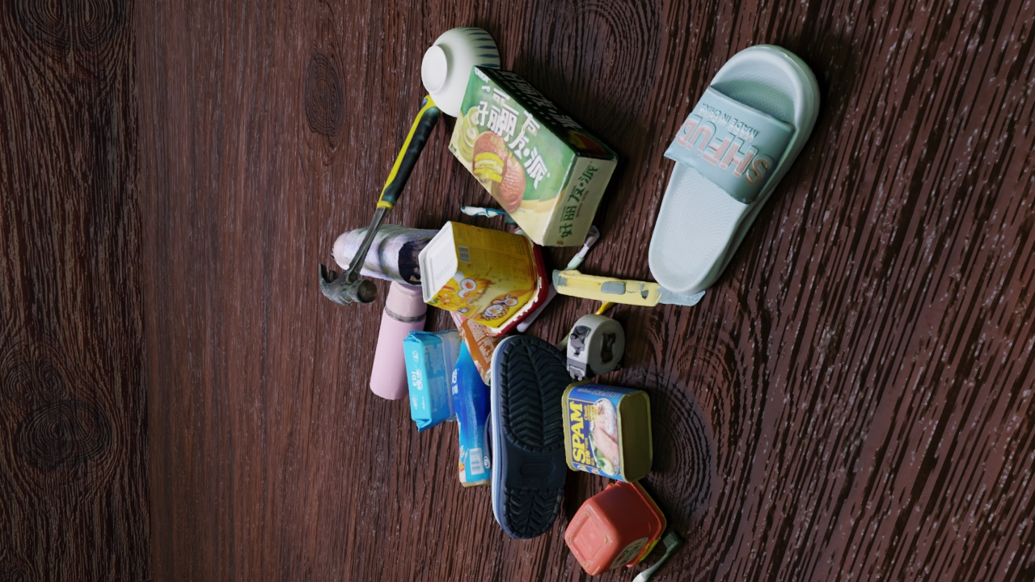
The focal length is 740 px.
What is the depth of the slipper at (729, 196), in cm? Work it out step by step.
Edges: (795, 54), (651, 275)
Physical size parallel to the image plane ~ 23.7 cm
Size in the image = sqrt((795 - 651)**2 + (275 - 54)**2) = 264 px
Depth = focal length * physical size / size in the image = 740 * 23.7 / 264 = 66.4 cm
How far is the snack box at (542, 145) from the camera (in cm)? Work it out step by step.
Edges: (460, 106), (595, 215)
Physical size parallel to the image plane ~ 20.0 cm
Size in the image = sqrt((595 - 460)**2 + (215 - 106)**2) = 174 px
Depth = focal length * physical size / size in the image = 740 * 20.0 / 174 = 85.1 cm
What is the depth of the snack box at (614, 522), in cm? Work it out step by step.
Edges: (575, 557), (653, 501)
Physical size parallel to the image plane ~ 10.6 cm
Size in the image = sqrt((653 - 575)**2 + (557 - 501)**2) = 96 px
Depth = focal length * physical size / size in the image = 740 * 10.6 / 96 = 81.7 cm
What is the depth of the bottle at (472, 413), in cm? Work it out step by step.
Edges: (463, 341), (475, 486)
Physical size parallel to the image plane ~ 19.5 cm
Size in the image = sqrt((475 - 463)**2 + (486 - 341)**2) = 145 px
Depth = focal length * physical size / size in the image = 740 * 19.5 / 145 = 99.5 cm
